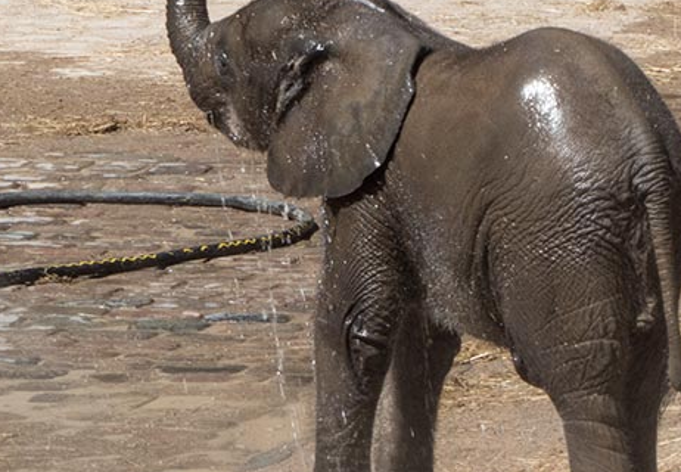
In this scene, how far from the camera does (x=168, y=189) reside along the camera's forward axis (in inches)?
1143

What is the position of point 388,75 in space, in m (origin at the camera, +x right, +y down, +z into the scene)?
(0.15, -0.50, 14.45)

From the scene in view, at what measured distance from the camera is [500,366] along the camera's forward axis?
20571mm

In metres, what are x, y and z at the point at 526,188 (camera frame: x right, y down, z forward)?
(0.56, -0.14, 13.69)

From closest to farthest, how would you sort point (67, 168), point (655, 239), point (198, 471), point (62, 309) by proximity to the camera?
1. point (655, 239)
2. point (198, 471)
3. point (62, 309)
4. point (67, 168)

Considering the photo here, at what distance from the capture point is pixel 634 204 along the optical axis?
1352 cm

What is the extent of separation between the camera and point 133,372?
20.8 meters

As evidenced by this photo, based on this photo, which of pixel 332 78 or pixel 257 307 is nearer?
pixel 332 78

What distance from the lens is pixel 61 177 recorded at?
1163 inches

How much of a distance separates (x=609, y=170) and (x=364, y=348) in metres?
1.61

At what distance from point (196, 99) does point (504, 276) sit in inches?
90.9

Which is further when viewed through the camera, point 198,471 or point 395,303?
point 198,471

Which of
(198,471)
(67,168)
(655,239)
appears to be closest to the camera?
(655,239)

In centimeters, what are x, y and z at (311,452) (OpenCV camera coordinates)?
(-11, 85, 1815)

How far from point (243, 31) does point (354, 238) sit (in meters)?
1.11

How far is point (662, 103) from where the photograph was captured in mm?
14075

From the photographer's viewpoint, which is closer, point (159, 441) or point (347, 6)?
point (347, 6)

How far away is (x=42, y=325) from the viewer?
73.4ft

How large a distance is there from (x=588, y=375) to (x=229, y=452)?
194 inches

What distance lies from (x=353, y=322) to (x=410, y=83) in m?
0.88

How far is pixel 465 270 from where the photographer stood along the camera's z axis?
14.3m

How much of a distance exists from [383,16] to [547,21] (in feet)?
93.6

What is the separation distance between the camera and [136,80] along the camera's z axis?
36772mm
